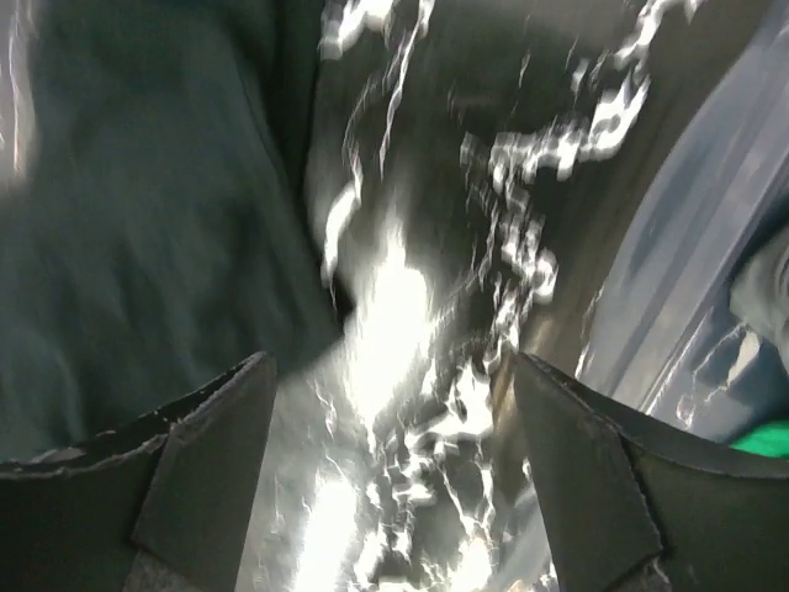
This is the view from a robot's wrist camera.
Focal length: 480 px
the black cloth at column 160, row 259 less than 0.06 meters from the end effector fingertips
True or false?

False.

